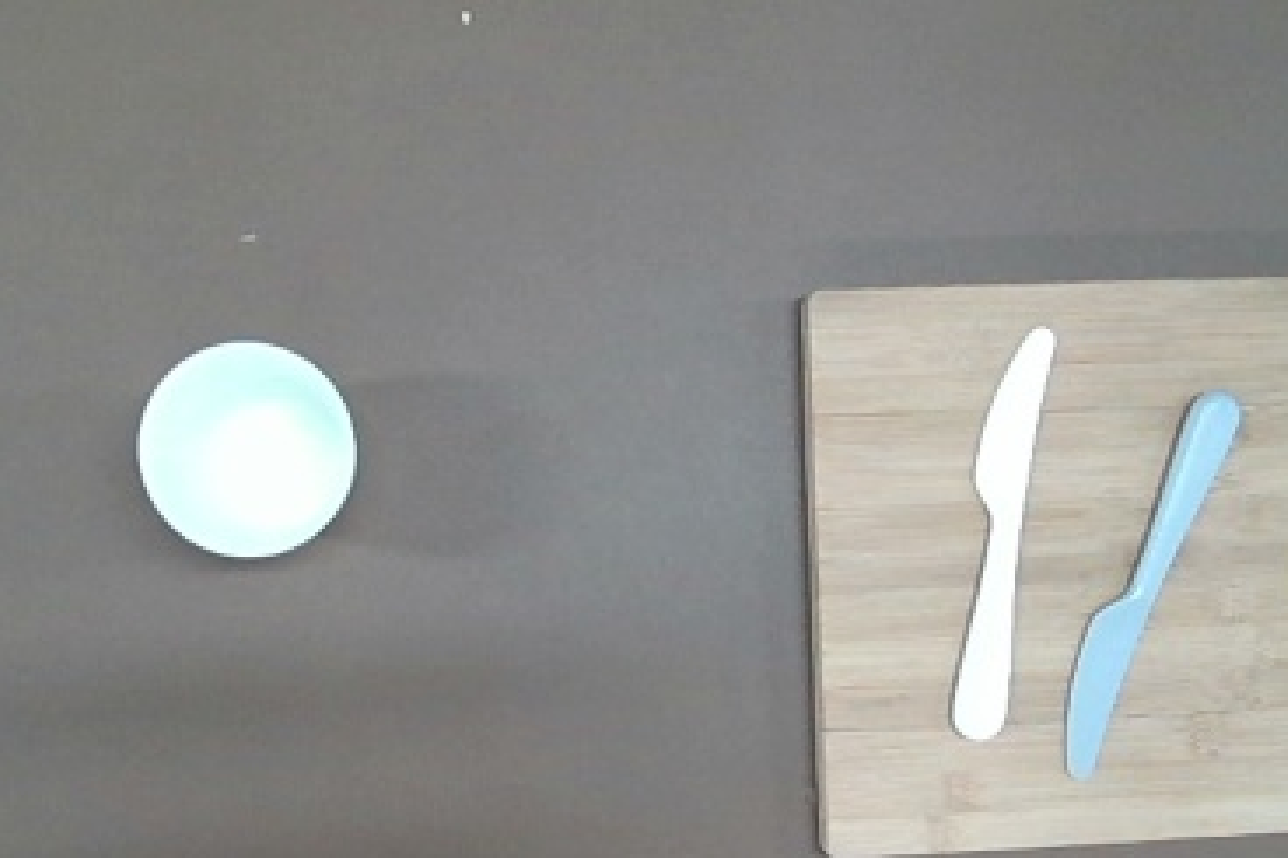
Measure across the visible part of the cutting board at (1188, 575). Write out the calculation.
Real size ~ 23.6 cm
Edge pixels: (1178, 282), (1197, 835)
Apparent size = sqrt((1197 - 1178)**2 + (835 - 282)**2) = 553 px
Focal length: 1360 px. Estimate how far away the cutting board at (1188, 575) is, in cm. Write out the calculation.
Depth = focal length * real size / apparent size = 1360 * 23.6 / 553 = 58.0 cm
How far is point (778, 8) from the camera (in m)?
0.563
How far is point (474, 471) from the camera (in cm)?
56.5
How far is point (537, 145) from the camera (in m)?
0.559
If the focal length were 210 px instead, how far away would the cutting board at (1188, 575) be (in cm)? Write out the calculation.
Depth = focal length * real size / apparent size = 210 * 23.6 / 553 = 9.0 cm
